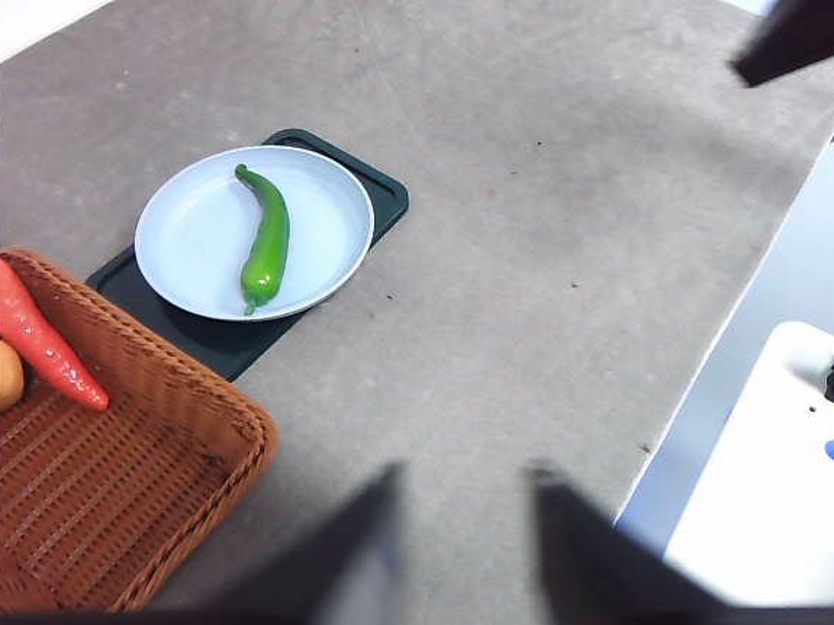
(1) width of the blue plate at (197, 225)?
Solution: Around 7.9in, I'd say.
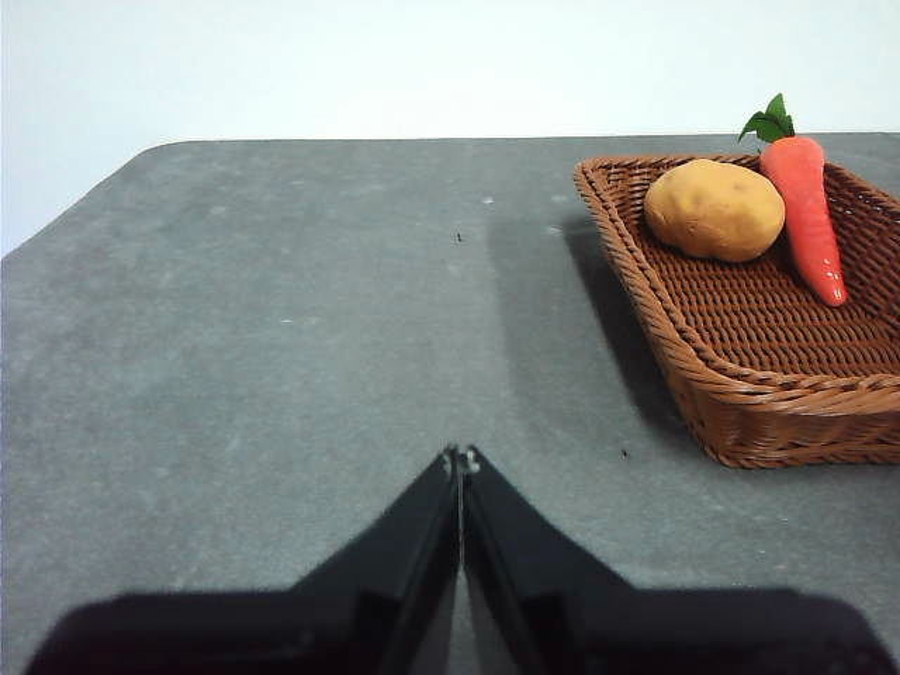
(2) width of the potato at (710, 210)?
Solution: Around 2.4in, I'd say.
